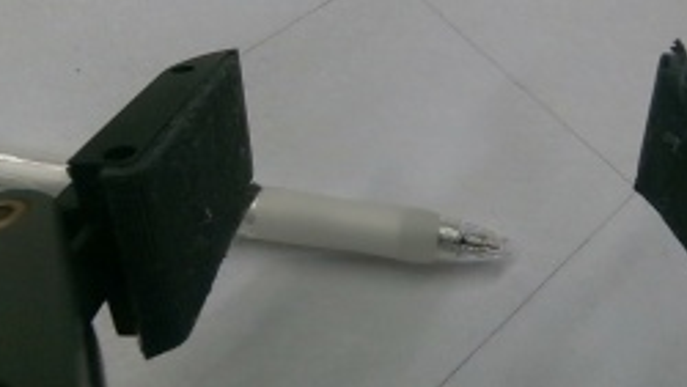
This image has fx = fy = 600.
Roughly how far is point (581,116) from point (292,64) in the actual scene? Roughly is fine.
about 3 inches
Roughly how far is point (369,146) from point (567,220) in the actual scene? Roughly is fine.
about 2 inches
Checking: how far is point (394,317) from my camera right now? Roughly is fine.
about 5 inches
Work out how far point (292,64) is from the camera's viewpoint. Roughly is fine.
about 6 inches
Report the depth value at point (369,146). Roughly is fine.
about 6 inches
